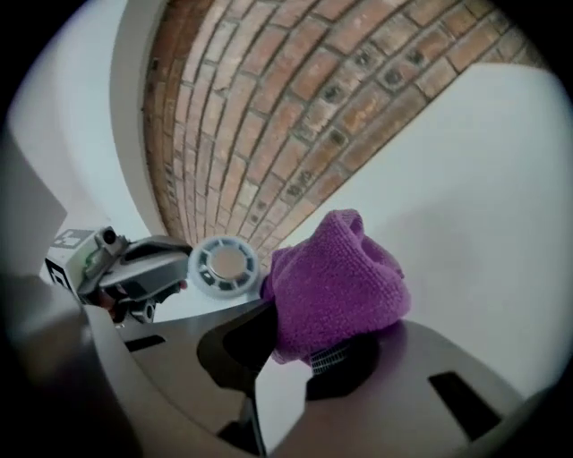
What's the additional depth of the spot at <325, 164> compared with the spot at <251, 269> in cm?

18.0 cm

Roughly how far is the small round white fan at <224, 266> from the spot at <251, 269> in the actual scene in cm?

2.5 cm

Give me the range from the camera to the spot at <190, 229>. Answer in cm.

70.6 cm

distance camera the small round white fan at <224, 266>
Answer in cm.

10.4 cm

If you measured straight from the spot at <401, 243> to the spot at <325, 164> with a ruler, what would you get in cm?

24.3 cm

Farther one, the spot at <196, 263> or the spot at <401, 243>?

the spot at <401, 243>

